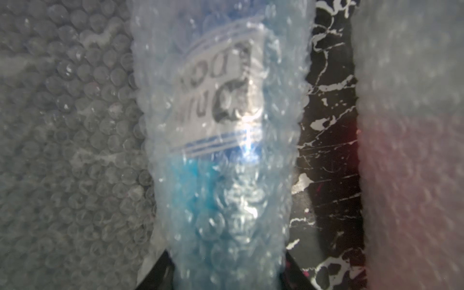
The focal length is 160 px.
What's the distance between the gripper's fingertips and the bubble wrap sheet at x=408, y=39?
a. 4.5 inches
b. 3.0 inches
a
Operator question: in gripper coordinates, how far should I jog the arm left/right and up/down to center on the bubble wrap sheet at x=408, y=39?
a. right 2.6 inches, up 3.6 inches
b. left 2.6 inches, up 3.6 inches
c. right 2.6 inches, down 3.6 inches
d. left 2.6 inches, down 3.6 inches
a
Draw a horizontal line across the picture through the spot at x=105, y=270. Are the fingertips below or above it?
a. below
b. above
b
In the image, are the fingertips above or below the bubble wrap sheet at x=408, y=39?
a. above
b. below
b
